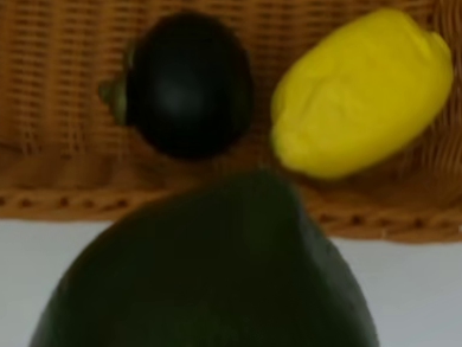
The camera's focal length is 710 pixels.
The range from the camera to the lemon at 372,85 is 0.30 metres.
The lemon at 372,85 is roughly 0.06 metres across.
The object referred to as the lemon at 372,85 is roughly 0.09 metres long.
